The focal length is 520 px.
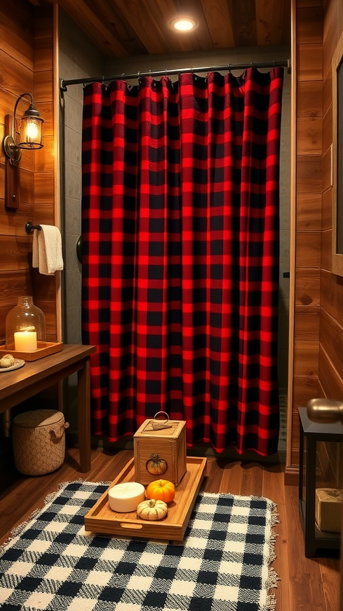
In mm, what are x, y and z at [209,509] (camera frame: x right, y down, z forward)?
(159, 863, 2208)

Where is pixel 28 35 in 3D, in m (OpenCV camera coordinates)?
(-0.74, -1.39, 2.66)

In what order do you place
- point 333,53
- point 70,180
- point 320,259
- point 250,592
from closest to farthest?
point 250,592, point 333,53, point 320,259, point 70,180

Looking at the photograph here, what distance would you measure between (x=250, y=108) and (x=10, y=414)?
75.1 inches

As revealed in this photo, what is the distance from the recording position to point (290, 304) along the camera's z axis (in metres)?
2.43

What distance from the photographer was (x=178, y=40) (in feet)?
10.5

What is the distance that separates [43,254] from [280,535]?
5.44 ft

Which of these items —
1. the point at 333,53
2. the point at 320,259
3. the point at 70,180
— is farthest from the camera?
the point at 70,180

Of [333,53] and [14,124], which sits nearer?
[333,53]

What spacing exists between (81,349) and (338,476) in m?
1.32

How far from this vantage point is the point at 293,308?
243 centimetres

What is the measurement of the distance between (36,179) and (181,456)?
1613 mm

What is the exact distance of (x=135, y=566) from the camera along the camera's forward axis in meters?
1.81

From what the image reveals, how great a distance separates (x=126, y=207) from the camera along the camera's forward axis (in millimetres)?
2787

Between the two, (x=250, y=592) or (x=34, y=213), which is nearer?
(x=250, y=592)

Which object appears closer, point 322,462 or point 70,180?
point 322,462

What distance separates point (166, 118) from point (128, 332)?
45.4 inches

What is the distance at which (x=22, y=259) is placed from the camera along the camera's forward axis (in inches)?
105

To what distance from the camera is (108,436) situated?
2.90 meters

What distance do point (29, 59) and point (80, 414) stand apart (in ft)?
6.03

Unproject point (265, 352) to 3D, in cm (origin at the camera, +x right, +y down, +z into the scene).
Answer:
(47, 23, 260)

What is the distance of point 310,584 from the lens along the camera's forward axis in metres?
1.73

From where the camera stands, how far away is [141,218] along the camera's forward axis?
2722mm
